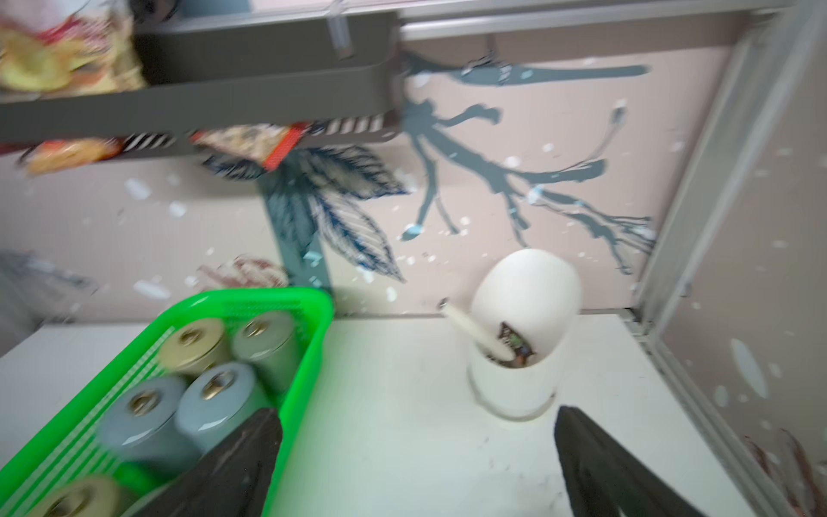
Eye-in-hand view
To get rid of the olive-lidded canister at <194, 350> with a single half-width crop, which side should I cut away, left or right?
left
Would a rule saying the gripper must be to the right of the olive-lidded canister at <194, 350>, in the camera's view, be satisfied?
yes
